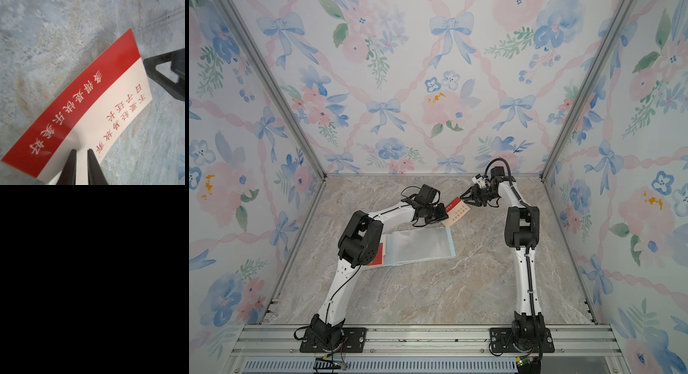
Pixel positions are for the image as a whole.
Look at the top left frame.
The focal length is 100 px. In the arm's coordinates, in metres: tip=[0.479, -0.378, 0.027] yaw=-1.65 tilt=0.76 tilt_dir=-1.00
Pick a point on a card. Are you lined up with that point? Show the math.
Card: at (112, 99)
Where the gripper would land, going straight down: (78, 149)
Offset right in the image ≈ 0.040 m
Offset up in the image ≈ 0.044 m
Image right, in the arm's axes = (cos(yaw), sin(yaw)) = (cos(-1.65), sin(-1.65)) = (-0.079, -0.997)
Image up, in the arm's axes = (-sin(yaw), cos(yaw)) = (0.997, -0.079)
Move = offset right × image right + offset up × image up = 0.040 × (-0.079, -0.997) + 0.044 × (0.997, -0.079) = (0.041, -0.043) m
New position = tip + move = (0.479, -0.378) + (0.041, -0.043) = (0.520, -0.421) m
Distance to move = √(0.041² + (-0.043)²) = 0.059 m
Lined up (within 0.02 m)? 0.059 ≥ 0.02, so no
